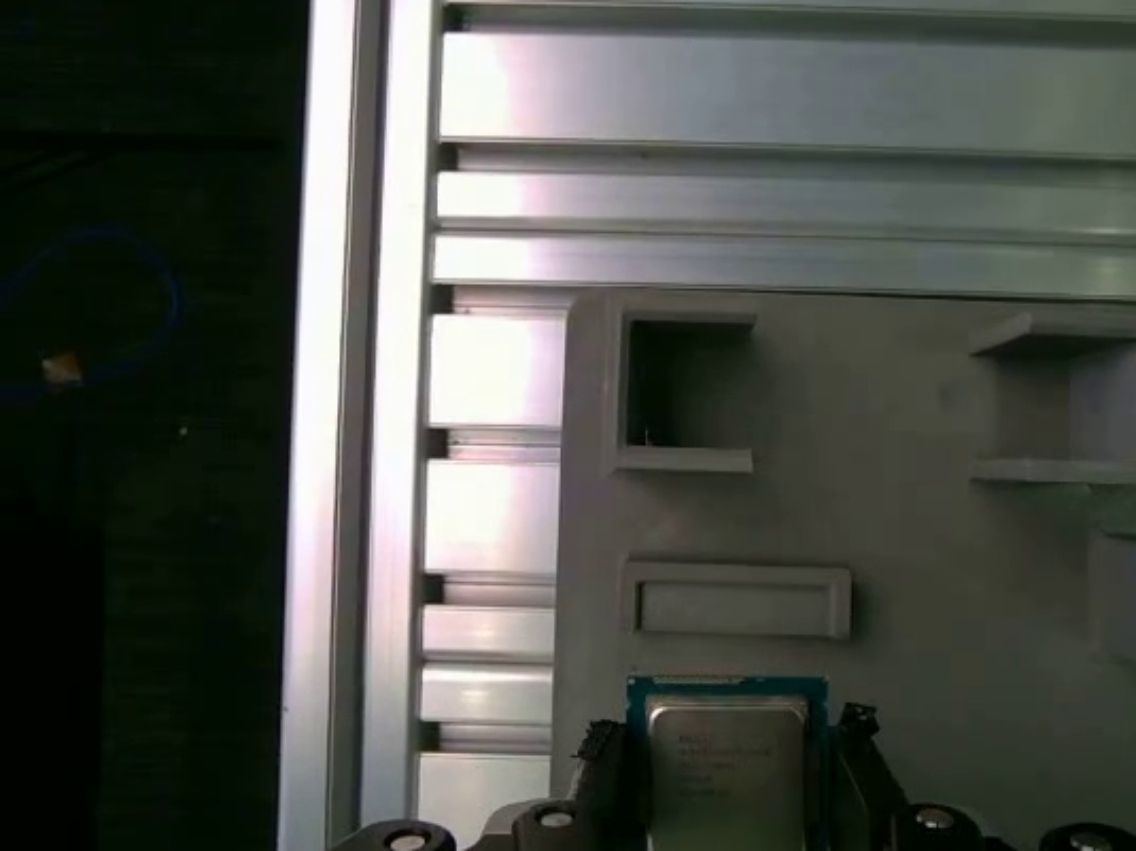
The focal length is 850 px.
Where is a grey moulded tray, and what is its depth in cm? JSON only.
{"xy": [1083, 380], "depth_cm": 21.5}
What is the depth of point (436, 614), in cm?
23.1
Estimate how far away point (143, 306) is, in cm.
109.3
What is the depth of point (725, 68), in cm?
23.4
